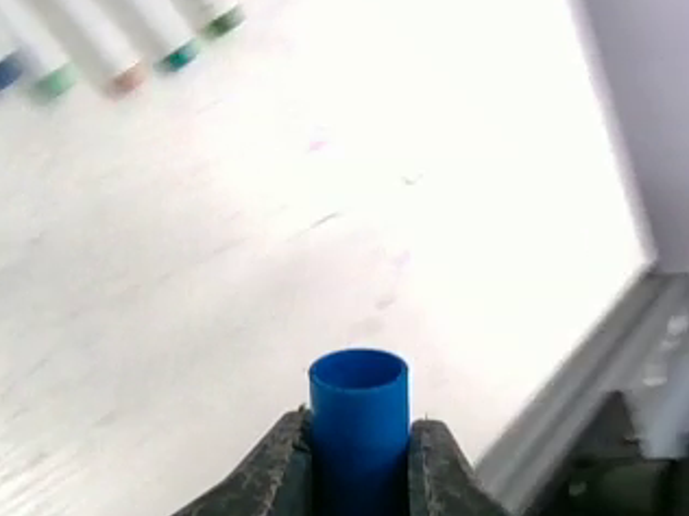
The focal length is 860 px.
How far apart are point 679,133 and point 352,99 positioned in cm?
37.7

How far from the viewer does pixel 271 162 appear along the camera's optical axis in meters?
0.375

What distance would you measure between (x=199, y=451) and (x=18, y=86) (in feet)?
0.463

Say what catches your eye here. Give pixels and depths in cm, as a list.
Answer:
- short blue pen cap (360,449): 12.6 cm

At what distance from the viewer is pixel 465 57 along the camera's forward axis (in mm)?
509

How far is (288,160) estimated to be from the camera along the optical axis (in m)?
0.383

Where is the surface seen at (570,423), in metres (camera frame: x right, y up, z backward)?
(0.140, -0.102, -0.516)

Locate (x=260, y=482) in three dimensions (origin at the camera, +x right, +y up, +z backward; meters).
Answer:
(-0.011, -0.029, -0.108)

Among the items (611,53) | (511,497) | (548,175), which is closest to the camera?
(511,497)

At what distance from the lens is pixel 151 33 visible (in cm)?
33.6

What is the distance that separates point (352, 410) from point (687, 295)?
2.159 ft

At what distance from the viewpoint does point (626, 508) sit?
18.60 inches

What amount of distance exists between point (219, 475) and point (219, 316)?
0.202 feet

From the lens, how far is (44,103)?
0.984 feet

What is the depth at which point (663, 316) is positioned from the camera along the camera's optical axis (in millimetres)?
673

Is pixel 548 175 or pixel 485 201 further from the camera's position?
pixel 548 175

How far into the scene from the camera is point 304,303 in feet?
1.228
